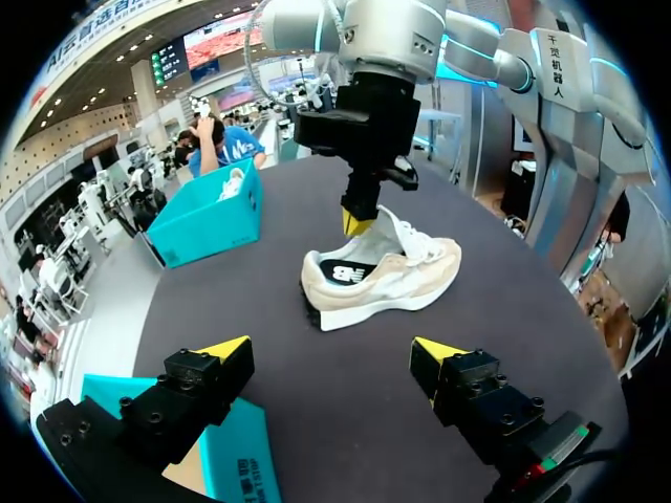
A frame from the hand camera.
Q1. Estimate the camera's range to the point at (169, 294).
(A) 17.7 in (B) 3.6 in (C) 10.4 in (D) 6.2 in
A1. (A)

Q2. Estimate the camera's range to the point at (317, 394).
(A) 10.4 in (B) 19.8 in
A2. (A)

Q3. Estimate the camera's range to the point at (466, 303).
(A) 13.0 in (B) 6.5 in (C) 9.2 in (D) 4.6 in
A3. (A)

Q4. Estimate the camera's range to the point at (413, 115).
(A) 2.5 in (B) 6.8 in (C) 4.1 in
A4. (B)

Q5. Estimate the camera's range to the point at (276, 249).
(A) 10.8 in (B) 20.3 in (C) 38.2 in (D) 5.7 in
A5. (B)

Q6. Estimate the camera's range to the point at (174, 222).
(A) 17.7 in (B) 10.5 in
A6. (A)

